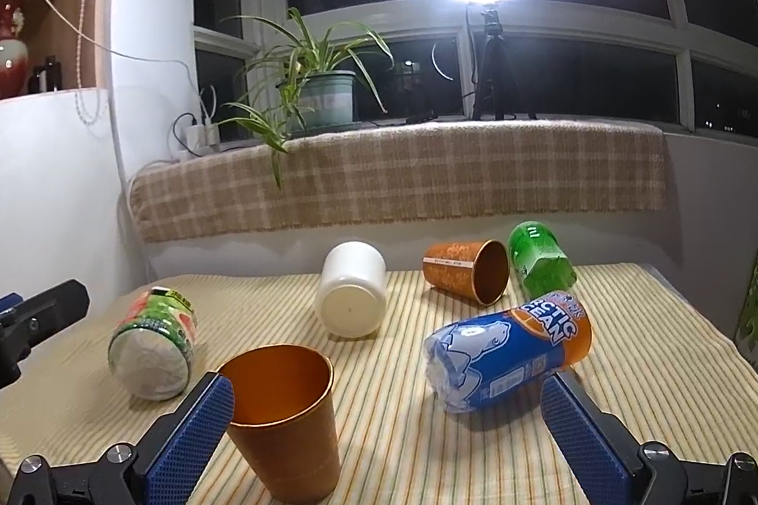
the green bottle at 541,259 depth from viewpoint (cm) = 37
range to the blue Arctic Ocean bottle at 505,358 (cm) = 23
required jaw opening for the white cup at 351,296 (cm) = 7
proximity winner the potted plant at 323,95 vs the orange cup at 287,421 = orange cup
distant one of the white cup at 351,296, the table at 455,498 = white cup
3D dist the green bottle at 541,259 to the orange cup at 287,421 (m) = 0.31
